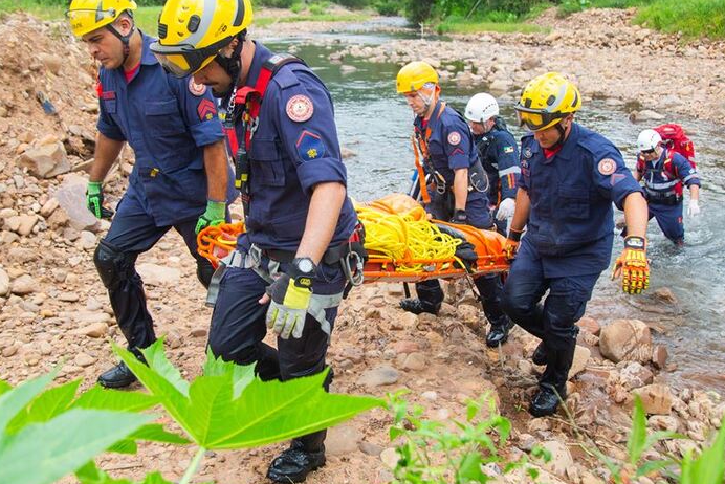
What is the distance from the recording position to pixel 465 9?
121ft

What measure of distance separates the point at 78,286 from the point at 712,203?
762cm

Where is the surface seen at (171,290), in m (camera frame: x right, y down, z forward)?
(-1.59, 0.40, 5.36)

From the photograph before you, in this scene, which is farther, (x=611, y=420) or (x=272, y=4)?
(x=272, y=4)

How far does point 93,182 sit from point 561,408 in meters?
3.33

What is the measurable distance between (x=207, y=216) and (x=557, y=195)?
2.13 m

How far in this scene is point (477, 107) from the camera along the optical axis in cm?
605

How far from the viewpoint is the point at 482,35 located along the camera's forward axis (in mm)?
29308

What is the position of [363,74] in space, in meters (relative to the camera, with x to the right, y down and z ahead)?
(0.00, -4.90, 19.10)

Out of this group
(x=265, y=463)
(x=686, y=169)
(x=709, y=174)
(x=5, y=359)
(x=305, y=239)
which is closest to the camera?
(x=305, y=239)

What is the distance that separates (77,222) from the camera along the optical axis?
573 centimetres

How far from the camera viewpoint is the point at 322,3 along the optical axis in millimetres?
74871

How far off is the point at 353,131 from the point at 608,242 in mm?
8681

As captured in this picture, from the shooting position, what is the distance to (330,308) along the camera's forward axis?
3037 millimetres

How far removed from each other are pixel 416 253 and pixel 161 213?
1.58 metres

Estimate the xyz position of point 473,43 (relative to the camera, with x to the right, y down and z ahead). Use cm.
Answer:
(447, -809, 2680)

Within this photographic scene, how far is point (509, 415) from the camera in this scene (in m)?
4.20

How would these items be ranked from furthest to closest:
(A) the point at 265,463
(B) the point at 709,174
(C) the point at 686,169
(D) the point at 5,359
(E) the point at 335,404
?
(B) the point at 709,174, (C) the point at 686,169, (D) the point at 5,359, (A) the point at 265,463, (E) the point at 335,404

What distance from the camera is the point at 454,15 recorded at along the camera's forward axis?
3711cm

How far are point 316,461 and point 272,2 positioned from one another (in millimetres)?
71668

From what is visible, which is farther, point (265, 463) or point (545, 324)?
point (545, 324)

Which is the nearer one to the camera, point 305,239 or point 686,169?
point 305,239

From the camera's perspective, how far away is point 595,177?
398 centimetres
